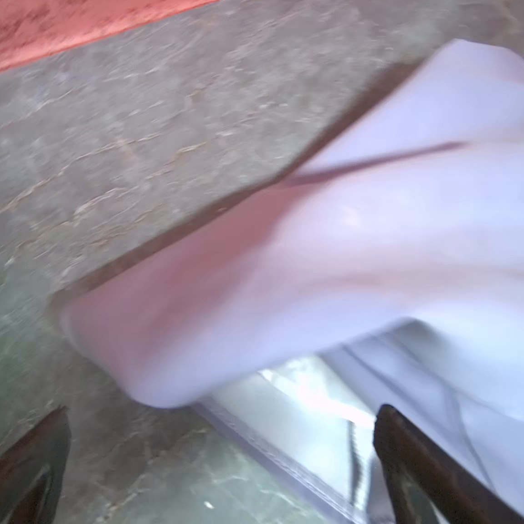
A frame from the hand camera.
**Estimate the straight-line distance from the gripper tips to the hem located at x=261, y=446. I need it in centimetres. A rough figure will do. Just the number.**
8

